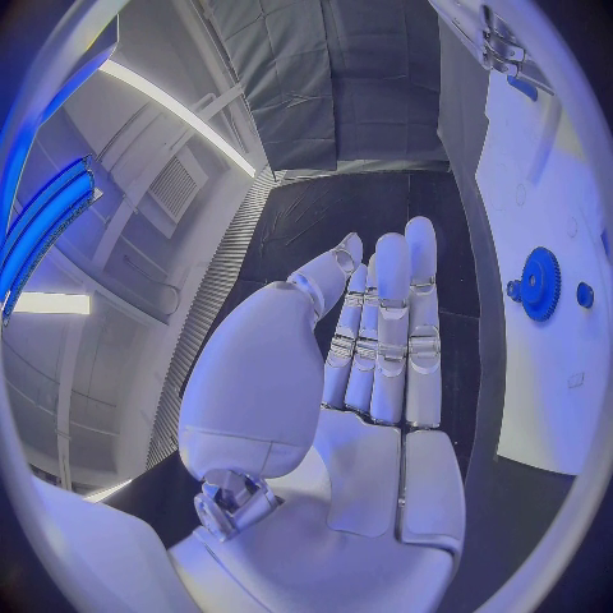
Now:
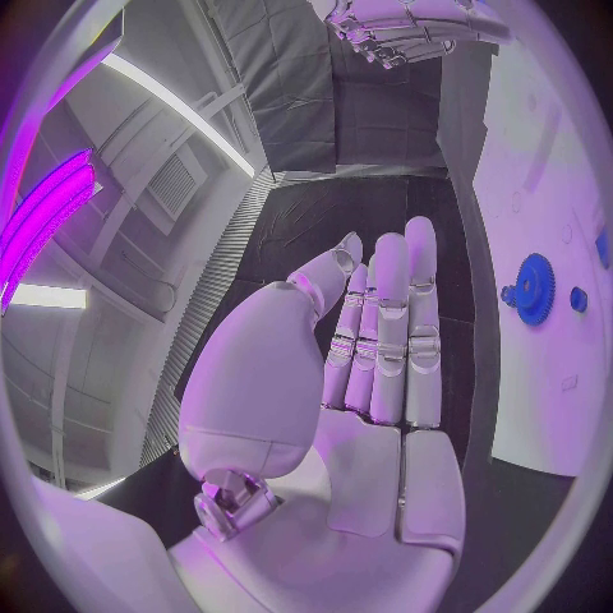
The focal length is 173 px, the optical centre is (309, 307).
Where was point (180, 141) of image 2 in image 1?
[180, 143]
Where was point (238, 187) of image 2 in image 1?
[239, 187]
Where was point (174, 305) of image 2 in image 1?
[178, 307]
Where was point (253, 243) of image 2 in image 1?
[255, 243]
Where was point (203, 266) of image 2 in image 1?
[206, 267]
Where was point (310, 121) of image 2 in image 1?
[310, 119]
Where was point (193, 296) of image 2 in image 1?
[196, 298]
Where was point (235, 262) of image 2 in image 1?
[238, 262]
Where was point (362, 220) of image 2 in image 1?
[363, 216]
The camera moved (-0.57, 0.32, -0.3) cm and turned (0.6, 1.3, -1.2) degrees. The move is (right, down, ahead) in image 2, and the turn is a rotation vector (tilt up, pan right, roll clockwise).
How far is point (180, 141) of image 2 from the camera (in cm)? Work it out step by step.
Same point in image 1: (180, 143)
Lens distortion: too large to triangulate
Depth by eye ≈ 110.5 cm
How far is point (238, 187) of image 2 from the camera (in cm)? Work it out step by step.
Same point in image 1: (239, 187)
Lens distortion: too large to triangulate
Depth by eye ≈ 171.8 cm
